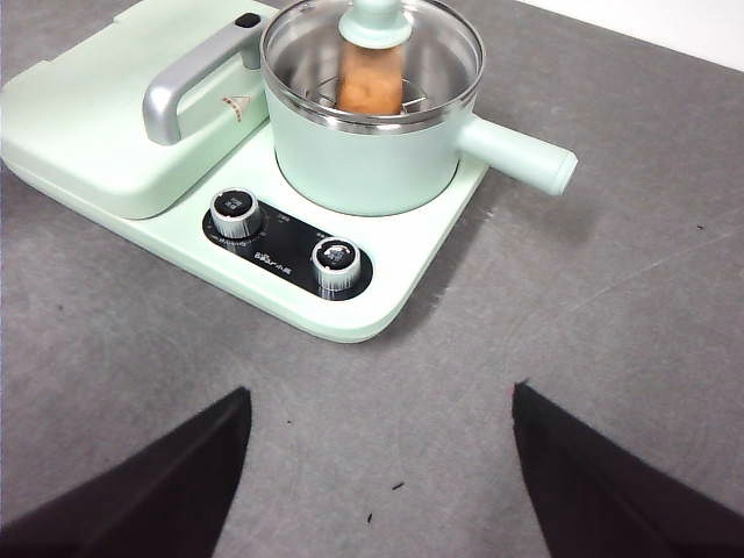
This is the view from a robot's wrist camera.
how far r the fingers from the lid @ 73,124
377 mm
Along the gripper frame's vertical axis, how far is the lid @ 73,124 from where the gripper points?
up by 36 mm
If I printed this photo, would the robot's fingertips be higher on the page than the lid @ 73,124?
no
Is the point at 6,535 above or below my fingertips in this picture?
below
